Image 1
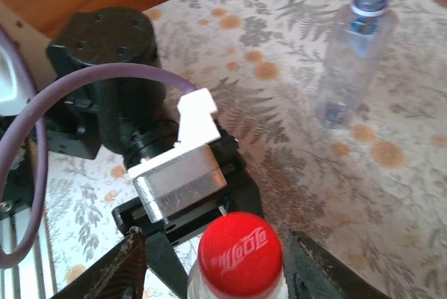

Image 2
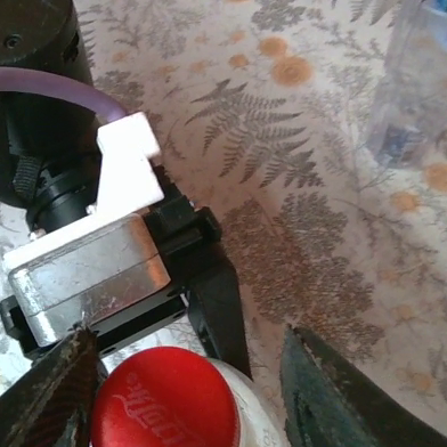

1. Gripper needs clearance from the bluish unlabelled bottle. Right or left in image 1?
left
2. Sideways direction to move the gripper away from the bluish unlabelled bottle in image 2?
left
